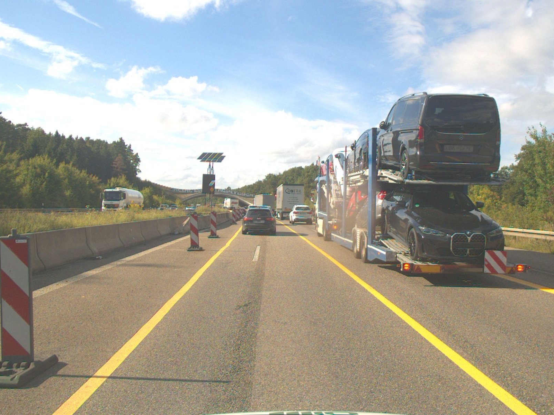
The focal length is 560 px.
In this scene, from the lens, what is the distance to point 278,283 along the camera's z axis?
11300 millimetres

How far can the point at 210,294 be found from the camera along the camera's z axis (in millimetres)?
9840

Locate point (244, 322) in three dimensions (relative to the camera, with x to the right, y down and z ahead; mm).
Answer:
(-427, 1458, 7451)

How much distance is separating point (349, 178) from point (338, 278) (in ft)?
24.2

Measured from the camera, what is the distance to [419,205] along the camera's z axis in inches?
482

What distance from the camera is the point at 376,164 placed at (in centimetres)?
1411

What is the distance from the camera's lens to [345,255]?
17705mm

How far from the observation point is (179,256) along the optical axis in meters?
17.0

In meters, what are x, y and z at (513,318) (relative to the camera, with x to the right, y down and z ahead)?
(3.36, 1.50, 7.90)

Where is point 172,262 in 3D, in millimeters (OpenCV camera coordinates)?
(-2791, 1411, 15072)

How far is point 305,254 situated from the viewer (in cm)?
1823

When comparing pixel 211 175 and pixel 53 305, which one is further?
pixel 211 175

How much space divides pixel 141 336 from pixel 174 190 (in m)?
12.9

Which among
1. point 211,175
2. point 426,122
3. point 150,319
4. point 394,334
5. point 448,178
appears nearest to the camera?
point 394,334

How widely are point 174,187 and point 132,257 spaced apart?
353cm

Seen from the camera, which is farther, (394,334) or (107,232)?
(107,232)

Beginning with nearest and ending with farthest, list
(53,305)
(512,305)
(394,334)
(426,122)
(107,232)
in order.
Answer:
(53,305) → (394,334) → (512,305) → (426,122) → (107,232)

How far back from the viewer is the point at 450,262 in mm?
12360

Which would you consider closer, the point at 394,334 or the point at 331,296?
the point at 394,334

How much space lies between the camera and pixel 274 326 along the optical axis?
24.1 ft

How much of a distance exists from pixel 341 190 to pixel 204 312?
53.0 feet

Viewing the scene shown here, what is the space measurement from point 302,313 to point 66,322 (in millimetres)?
3786

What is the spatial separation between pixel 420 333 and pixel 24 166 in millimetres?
61013
